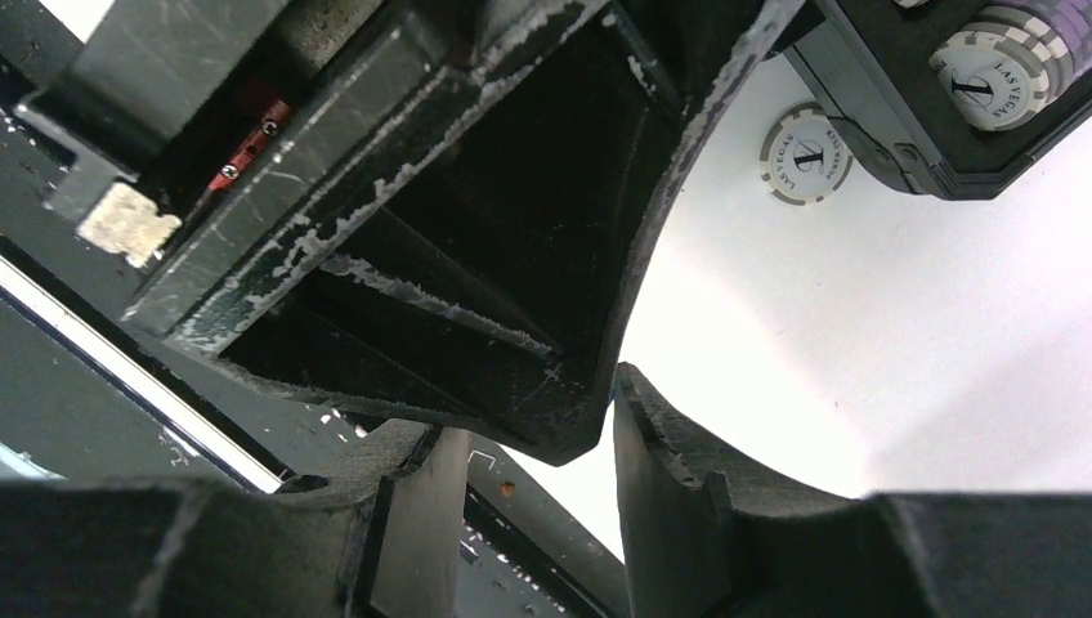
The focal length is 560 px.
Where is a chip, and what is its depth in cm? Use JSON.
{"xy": [805, 157], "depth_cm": 23.3}
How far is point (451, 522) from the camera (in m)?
0.10
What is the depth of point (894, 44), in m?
0.17
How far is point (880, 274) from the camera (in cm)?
25.5
